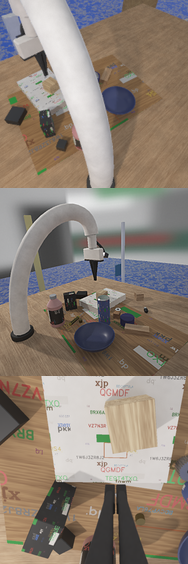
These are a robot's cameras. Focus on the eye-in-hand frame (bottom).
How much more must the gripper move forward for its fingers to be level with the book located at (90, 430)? It's 4.6 in.
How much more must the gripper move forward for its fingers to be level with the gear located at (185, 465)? It's 5.2 in.
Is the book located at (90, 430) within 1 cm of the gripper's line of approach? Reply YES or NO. NO
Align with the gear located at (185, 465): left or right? right
